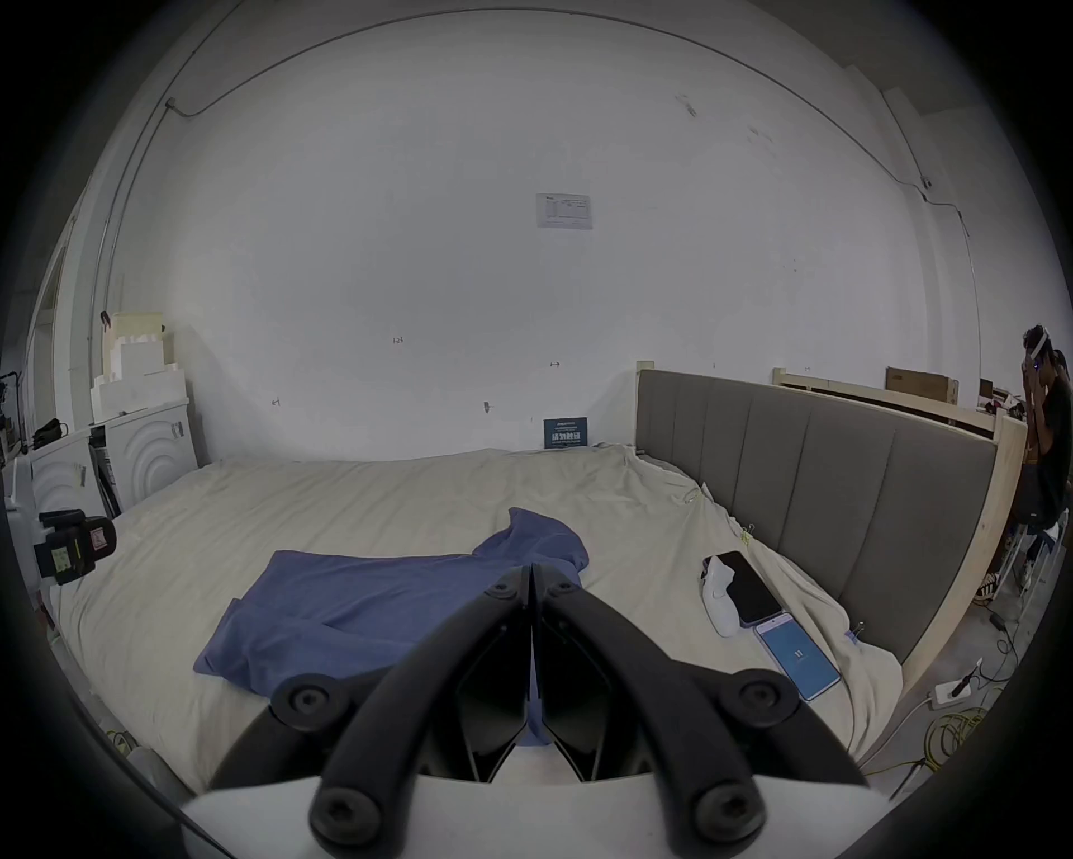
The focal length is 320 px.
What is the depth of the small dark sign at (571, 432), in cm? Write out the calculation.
Real size: about 17.4 cm
Edge pixels: (544, 434), (586, 432)
Size in pixels = sqrt((586 - 544)^2 + (434 - 432)^2) = 42 px
Distance = focal length * real size / size in pixels = 320 * 17.4 / 42 = 132.6 cm
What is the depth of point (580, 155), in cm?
101.2
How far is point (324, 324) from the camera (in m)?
1.07
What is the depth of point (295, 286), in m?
1.01
